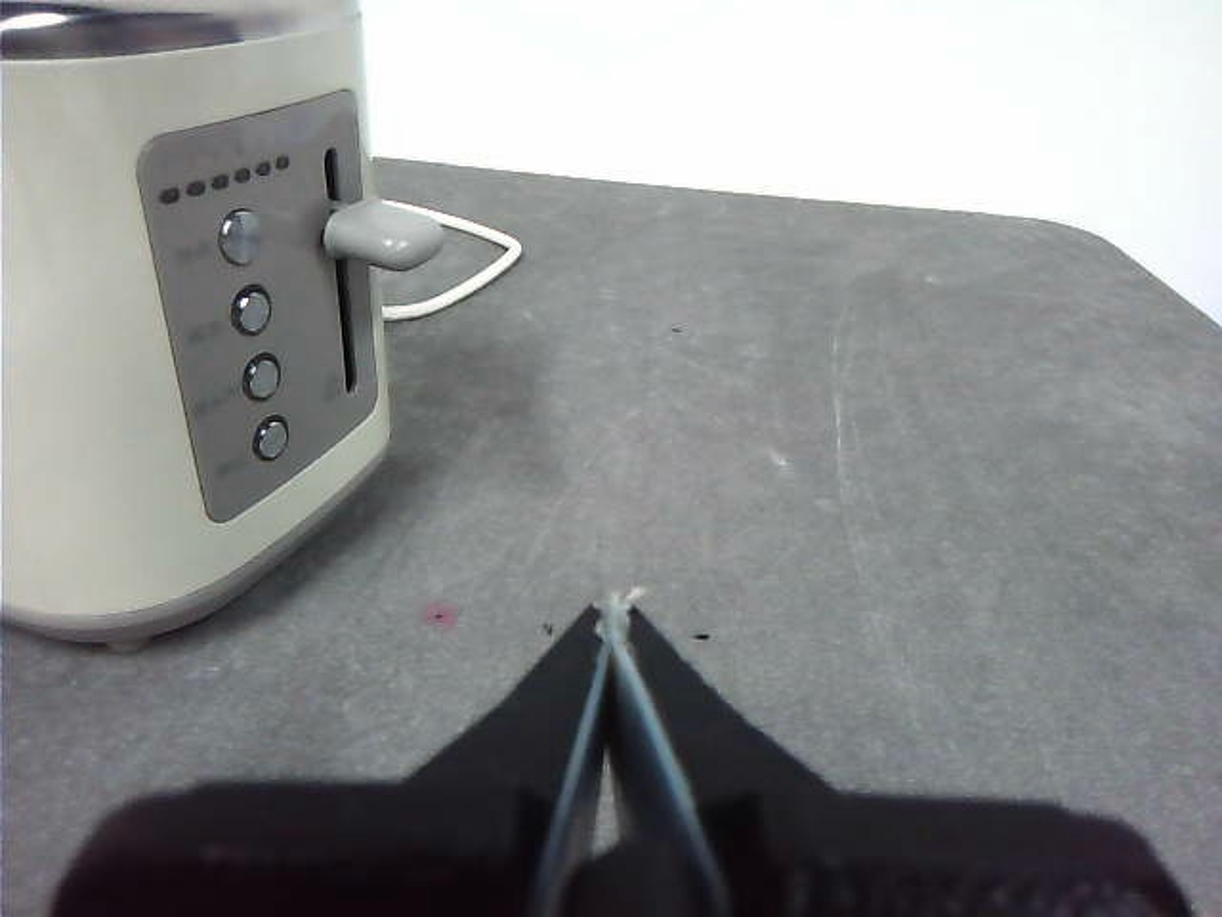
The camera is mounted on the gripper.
### How do the lever at [375, 230] and the toaster at [197, 228] compare, which is closer to the camera?
Looks like the toaster.

### Jaw opening for the lever at [375, 230]?
I'd put it at 3.2 centimeters.

### If I'm looking through this camera, how far away is the button at [239, 237]?
It's about 22.7 centimeters away.

### Next, the distance between the toaster at [197, 228] and the button at [239, 237].
My estimate is 1.4 centimeters.

